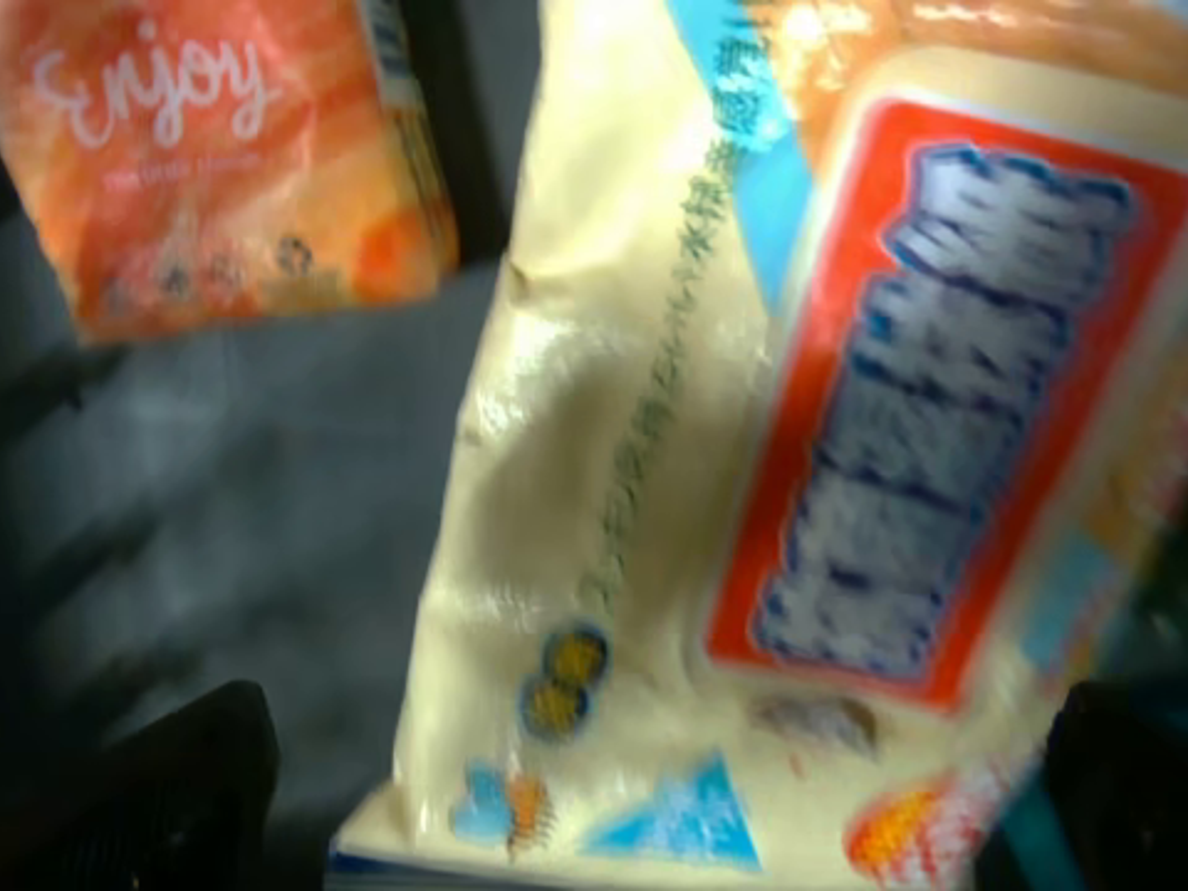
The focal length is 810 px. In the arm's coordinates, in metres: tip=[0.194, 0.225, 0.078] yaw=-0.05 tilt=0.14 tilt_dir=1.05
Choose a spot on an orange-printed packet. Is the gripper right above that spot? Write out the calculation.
Orange-printed packet: pixel (211, 124)
Where the gripper would land: (634, 521)
Gap right in the picture ≈ -0.056 m
Gap up in the picture ≈ 0.068 m
Picture right, in the arm's axes = (cos(yaw), sin(yaw)) = (cos(-0.05), sin(-0.05)) = (0.999, -0.050)
Picture up, in the arm's axes = (-sin(yaw), cos(yaw)) = (0.050, 0.999)
Move = gap right · picture right + gap up · picture up = -0.056 · (0.999, -0.050) + 0.068 · (0.050, 0.999) = (-0.053, 0.071) m
Target = tip + move = (0.194, 0.225) + (-0.053, 0.071) = (0.141, 0.296) m
Distance to move = √((-0.053)² + 0.071²) = 0.089 m
Lined up (within 0.02 m)? 0.089 ≥ 0.02, so no
